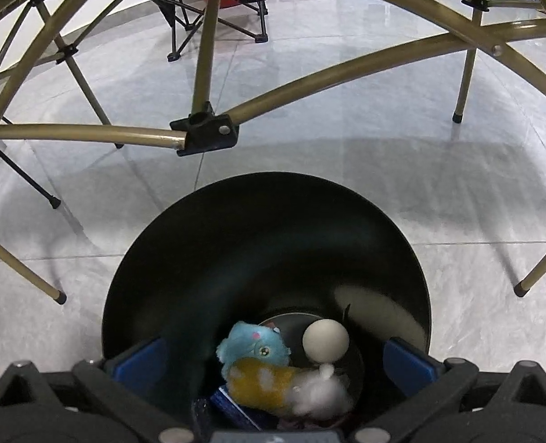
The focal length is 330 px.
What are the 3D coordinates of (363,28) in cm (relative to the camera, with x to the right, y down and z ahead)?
(31.2, -69.3, 100.9)

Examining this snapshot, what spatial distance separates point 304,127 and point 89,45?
1607 millimetres

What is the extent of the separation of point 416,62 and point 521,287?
2.321 feet

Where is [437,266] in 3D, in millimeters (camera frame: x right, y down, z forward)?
(260, 66, 478)

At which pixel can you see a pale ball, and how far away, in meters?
(326, 340), 0.405 meters

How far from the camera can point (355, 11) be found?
112.6cm

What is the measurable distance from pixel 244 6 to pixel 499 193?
4.323 ft

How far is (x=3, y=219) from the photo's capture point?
75.0 cm

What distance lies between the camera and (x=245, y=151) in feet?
2.267

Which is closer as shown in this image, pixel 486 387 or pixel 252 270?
pixel 486 387

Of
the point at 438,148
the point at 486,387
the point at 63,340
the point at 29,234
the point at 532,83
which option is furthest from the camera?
the point at 29,234

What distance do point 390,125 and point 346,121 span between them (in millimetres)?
97

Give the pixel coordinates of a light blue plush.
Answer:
(255, 343)

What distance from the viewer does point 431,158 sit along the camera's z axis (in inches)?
24.05

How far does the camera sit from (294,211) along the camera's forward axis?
0.280 metres

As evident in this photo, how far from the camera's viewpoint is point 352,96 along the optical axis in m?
0.758

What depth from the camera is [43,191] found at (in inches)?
26.58

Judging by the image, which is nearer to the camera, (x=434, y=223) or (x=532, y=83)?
(x=532, y=83)

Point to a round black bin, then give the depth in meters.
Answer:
(266,215), 0.290 meters

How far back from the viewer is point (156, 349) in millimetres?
114
